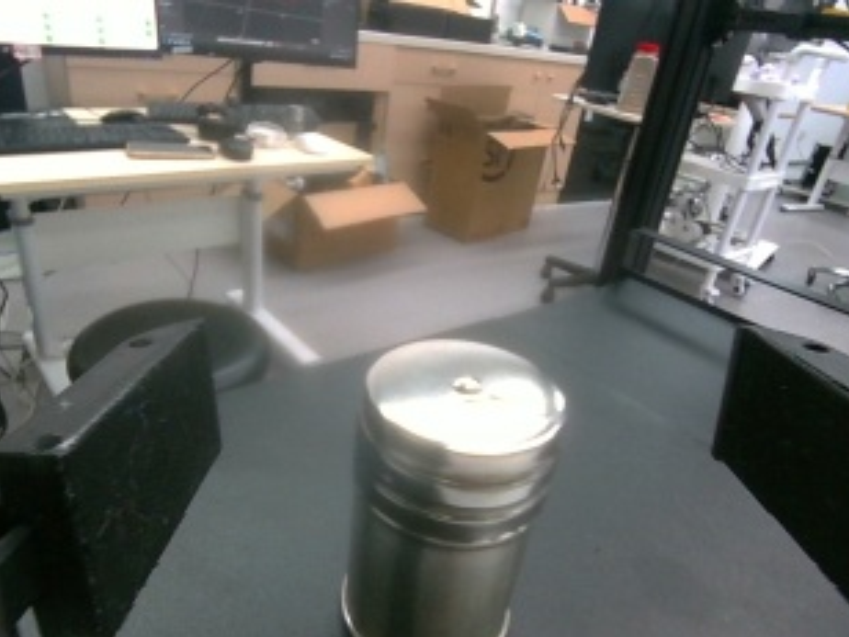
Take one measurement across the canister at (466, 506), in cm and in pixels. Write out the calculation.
True span ≈ 3.5 cm
Endpoints: (356, 490), (533, 517)
Span in the image = √((533 - 356)² + (517 - 490)²) = 179 px
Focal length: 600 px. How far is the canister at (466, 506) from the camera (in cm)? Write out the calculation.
Depth = focal length × true span / span in the image = 600 × 3.5 / 179 = 11.7 cm
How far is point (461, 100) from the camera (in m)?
2.783
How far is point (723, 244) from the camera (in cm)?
237.5
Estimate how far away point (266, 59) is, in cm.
150.5
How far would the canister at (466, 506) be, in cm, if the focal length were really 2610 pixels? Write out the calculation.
Depth = focal length × true span / span in the image = 2610 × 3.5 / 179 = 51.0 cm
